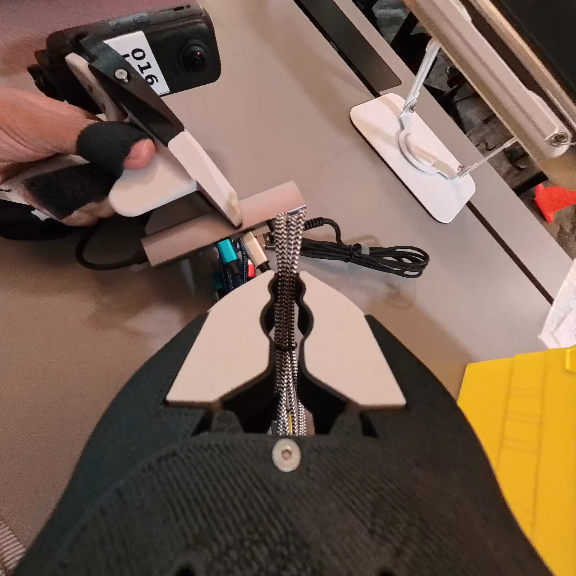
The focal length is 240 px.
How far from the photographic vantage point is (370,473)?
0.157 feet

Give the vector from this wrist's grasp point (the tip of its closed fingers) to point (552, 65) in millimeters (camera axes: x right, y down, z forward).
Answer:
(235, -190, 69)

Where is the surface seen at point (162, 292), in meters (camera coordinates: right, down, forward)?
(-0.099, 0.003, 0.191)

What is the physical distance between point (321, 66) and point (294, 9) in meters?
0.12

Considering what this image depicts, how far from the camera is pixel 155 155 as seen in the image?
0.458 feet

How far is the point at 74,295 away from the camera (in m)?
0.17

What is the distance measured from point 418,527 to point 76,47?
25.4cm

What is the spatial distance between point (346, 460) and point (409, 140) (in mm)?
455

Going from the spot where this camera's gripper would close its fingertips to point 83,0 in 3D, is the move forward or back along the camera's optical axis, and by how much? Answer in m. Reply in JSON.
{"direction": "forward", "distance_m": 0.108}

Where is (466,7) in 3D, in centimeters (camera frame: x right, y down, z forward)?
(17.0, -26.6, 22.9)

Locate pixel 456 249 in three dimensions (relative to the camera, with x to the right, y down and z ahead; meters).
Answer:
(0.245, -0.056, 0.352)

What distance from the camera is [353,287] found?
0.859 feet

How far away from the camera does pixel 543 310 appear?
0.38m

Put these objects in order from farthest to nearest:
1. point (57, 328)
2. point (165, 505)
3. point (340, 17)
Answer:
point (340, 17), point (57, 328), point (165, 505)

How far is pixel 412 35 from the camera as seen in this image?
1.54 meters

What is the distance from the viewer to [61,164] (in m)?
0.15

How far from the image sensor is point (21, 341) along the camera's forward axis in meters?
0.15

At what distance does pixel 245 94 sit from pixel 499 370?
0.42 m

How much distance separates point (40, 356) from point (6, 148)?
11.9 centimetres

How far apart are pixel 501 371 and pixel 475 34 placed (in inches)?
12.59

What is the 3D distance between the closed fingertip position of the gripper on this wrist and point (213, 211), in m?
0.06

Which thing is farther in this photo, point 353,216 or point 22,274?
point 353,216

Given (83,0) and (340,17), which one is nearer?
(83,0)

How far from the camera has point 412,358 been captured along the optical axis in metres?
0.08

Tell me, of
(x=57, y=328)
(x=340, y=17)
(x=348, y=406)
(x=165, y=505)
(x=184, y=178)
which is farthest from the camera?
(x=340, y=17)

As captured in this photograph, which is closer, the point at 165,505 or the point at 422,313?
the point at 165,505

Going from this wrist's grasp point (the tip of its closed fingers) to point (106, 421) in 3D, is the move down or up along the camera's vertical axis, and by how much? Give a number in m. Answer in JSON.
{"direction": "down", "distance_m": 0.040}
